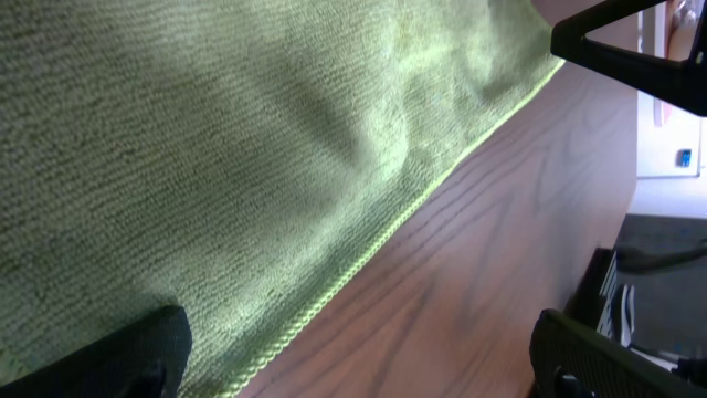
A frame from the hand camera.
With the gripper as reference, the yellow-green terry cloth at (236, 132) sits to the left.
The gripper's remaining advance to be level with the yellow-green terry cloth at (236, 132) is 3.1 cm.
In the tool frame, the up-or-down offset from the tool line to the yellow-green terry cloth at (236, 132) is 4.4 cm up.
